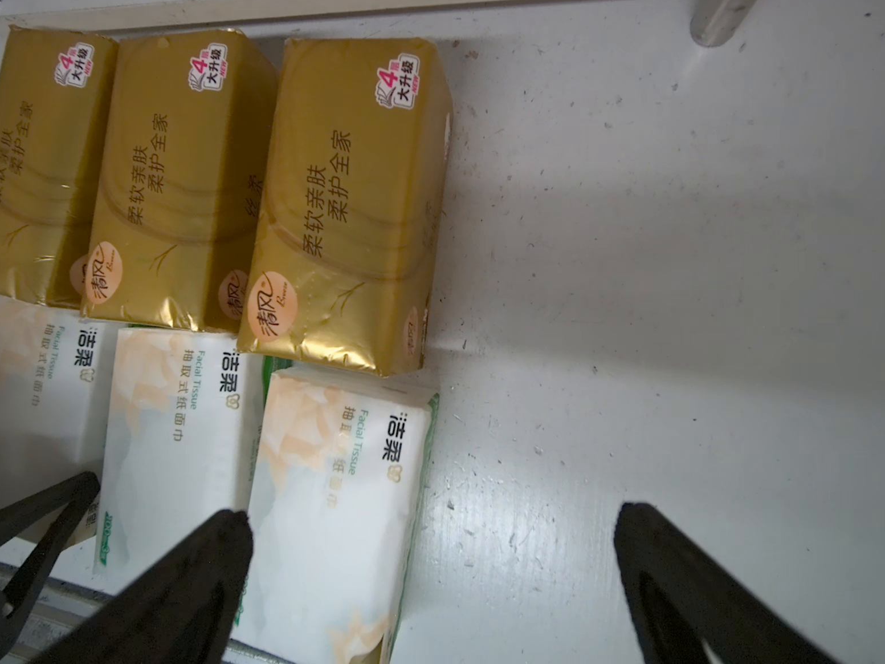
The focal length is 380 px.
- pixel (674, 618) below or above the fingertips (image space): Below.
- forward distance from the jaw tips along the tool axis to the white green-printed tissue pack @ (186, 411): 11 cm.
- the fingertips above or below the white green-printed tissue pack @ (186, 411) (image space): Below.
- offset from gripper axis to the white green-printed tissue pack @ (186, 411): Left by 14 cm and down by 5 cm.
